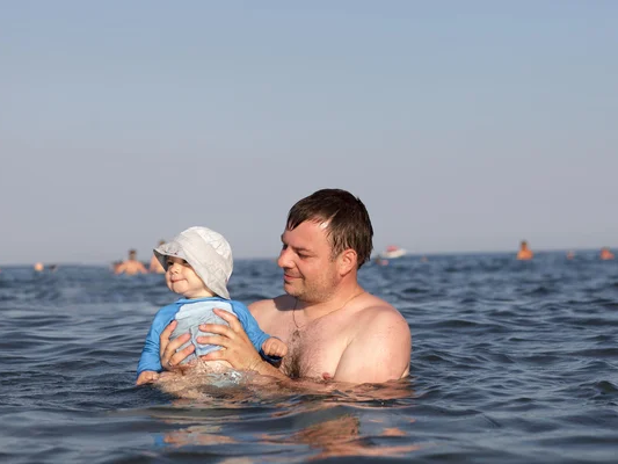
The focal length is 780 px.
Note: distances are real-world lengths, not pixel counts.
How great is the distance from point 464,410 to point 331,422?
113 cm

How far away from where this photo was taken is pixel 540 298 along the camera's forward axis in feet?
53.7

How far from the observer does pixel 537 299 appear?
16015 mm

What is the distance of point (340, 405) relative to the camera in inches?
199

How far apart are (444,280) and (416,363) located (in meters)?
21.3

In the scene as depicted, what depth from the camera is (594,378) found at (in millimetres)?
6619

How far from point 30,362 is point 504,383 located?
15.9 feet

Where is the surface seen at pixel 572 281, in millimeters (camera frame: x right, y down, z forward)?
(8198, 1536, 24144)

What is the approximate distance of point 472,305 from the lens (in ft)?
48.5

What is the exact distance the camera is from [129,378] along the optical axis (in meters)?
6.96

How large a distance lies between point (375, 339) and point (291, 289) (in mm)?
769

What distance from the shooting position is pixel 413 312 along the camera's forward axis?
1360 centimetres

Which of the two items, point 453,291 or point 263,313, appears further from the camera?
point 453,291

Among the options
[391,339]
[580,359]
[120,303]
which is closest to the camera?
[391,339]

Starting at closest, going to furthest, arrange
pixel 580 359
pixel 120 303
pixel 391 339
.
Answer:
pixel 391 339, pixel 580 359, pixel 120 303

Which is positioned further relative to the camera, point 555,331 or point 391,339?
point 555,331

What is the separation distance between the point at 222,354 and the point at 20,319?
27.9ft

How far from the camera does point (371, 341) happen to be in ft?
18.4

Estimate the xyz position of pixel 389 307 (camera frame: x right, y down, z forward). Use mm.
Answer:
(607, 576, 5901)

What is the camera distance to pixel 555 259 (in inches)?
2543

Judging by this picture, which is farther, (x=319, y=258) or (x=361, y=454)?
(x=319, y=258)

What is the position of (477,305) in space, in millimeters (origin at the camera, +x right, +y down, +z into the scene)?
(3196, 1400, 14768)

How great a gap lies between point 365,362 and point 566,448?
66.3 inches
